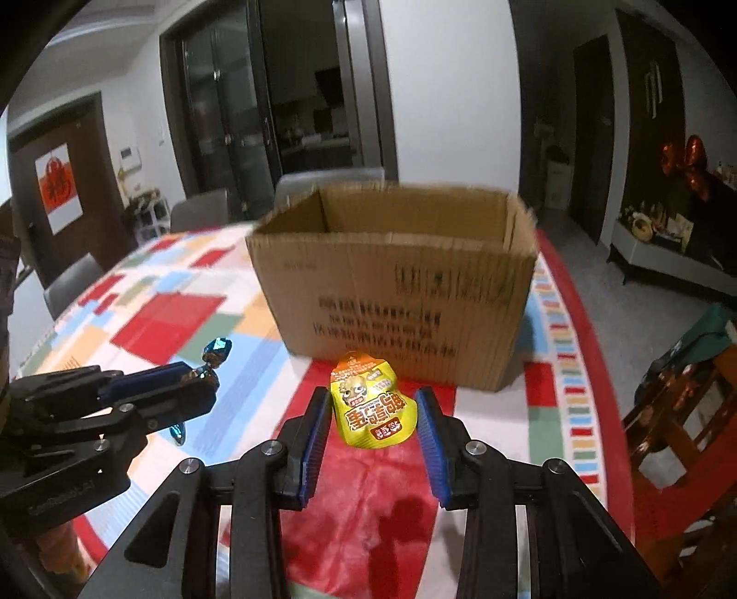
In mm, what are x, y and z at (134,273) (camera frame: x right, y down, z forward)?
(-753, -141, 656)

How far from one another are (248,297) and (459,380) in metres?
0.35

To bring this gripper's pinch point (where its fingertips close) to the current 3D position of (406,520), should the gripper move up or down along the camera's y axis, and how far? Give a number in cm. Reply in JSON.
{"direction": "down", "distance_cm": 11.5}

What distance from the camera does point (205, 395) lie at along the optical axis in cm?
11.6

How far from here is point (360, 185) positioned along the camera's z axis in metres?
0.31

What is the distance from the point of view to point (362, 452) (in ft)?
0.73

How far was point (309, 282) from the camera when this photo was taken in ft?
0.75

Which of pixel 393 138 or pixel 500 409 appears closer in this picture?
pixel 500 409

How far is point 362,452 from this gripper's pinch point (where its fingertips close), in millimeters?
121

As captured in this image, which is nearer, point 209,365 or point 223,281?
point 209,365

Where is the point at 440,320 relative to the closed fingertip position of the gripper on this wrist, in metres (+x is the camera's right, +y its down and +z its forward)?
(0.049, -0.035, 0.081)

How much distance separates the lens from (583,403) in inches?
8.58

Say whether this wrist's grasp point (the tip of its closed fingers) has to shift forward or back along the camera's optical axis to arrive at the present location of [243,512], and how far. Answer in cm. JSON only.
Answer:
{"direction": "back", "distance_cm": 7.9}

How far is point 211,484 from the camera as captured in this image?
0.203 ft

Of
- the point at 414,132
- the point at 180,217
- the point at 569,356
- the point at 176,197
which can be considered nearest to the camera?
the point at 569,356

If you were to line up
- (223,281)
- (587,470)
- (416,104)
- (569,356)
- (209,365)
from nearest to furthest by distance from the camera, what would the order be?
(209,365) → (587,470) → (569,356) → (223,281) → (416,104)

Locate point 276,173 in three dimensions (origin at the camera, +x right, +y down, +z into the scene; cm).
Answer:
(-59.0, -88.1, 151.1)

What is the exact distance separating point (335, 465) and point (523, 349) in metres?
0.23

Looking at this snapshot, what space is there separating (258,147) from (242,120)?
22.4cm

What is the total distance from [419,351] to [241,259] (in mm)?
480

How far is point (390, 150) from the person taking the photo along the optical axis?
120.4cm

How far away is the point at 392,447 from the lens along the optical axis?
222 mm

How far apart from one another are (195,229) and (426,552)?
112.3cm

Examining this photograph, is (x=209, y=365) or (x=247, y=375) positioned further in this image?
(x=247, y=375)

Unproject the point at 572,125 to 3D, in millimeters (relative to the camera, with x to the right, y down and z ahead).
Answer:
(2290, -2199, 2076)

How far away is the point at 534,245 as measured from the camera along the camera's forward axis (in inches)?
6.33

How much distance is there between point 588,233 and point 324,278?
3068mm
